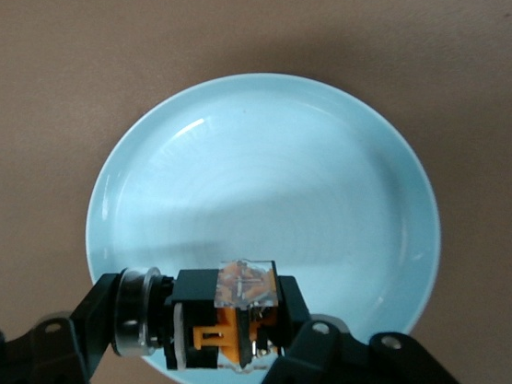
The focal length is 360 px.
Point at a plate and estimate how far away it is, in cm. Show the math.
Pixel: (252, 167)
Endpoints: (108, 159), (439, 233)
Apparent span = √((439 − 108)² + (233 − 159)²) = 339 px
Actual span ≈ 17.3 cm
Distance = focal length × actual span ÷ apparent span = 360 × 17.3 ÷ 339 = 18.4 cm
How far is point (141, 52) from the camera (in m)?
0.191
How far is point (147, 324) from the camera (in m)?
0.131
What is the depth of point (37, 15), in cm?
19.0
